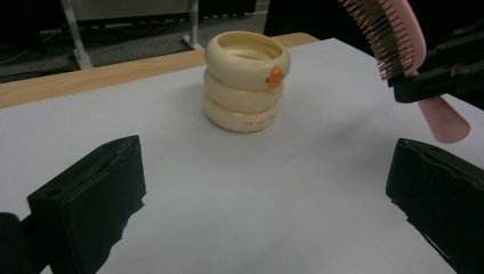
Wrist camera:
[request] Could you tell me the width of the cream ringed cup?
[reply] 9.5 cm.
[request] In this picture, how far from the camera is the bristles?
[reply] 18.9 cm.
